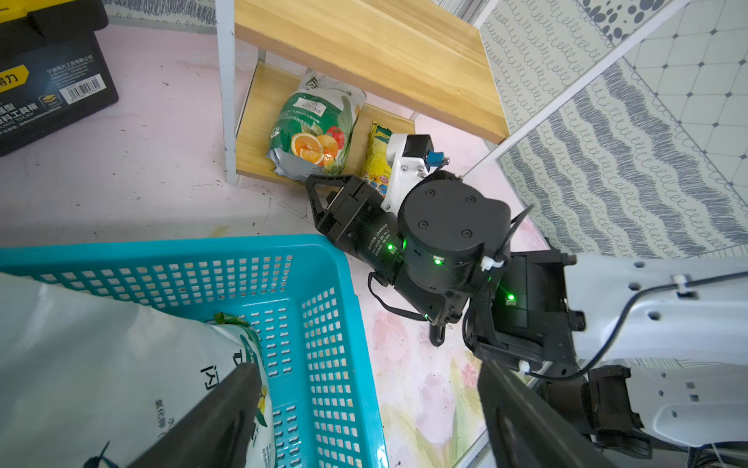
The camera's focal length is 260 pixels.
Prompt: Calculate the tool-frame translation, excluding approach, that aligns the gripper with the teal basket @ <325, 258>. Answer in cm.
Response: left 4.6, down 6.0

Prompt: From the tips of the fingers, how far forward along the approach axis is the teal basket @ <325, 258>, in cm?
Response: 16.5

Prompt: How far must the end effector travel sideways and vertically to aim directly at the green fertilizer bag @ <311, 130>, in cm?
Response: left 7.2, up 4.2

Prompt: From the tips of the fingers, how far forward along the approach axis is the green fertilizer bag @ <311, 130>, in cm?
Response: 27.7

